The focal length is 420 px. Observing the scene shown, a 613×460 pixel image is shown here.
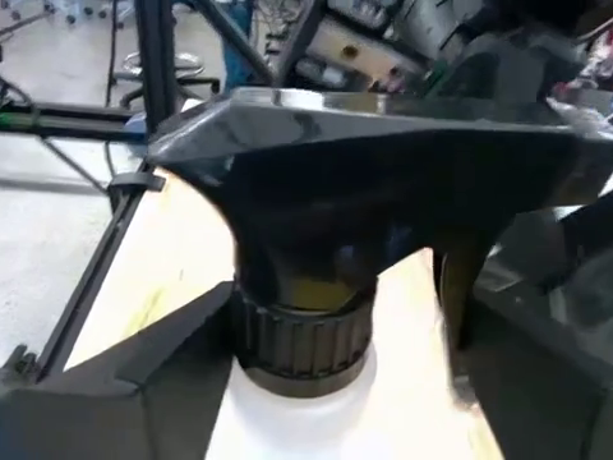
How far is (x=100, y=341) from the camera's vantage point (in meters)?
0.305

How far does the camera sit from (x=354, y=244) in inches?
3.02

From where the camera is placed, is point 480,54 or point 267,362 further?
point 480,54

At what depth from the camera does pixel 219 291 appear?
9.7 centimetres

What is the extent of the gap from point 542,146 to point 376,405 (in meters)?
0.268

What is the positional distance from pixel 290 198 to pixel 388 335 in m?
0.304

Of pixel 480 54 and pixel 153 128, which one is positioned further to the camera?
pixel 153 128

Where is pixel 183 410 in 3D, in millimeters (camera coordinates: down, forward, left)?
(31, 71, 21)

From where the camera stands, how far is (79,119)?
55.8 cm

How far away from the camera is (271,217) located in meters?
0.073

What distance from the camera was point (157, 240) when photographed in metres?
0.403

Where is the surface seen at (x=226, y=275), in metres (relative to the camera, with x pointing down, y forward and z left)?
(0.041, 0.381, 0.073)

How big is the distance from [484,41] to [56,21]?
3.720 meters

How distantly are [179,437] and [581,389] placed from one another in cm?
6.4

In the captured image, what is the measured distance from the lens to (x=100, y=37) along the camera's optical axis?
9.307 ft

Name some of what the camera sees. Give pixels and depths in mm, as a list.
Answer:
- spray bottle [302,334]: 83 mm

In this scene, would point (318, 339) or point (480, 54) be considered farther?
point (480, 54)

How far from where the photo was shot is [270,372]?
8.9 centimetres
